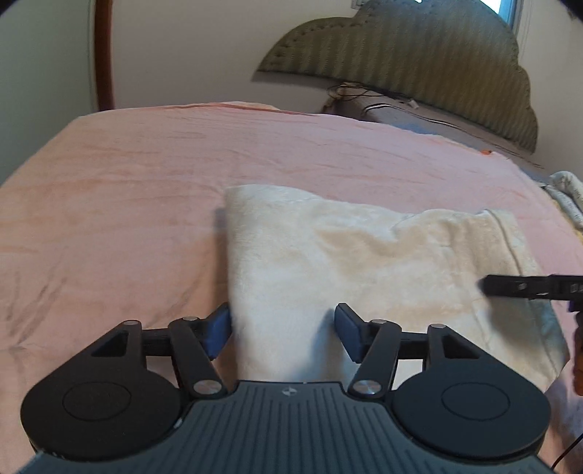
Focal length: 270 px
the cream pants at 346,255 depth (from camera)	7.1 in.
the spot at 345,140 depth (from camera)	17.8 in.
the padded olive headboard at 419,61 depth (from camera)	41.7 in.
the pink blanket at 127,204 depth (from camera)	9.9 in.
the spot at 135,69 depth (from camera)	39.1 in.
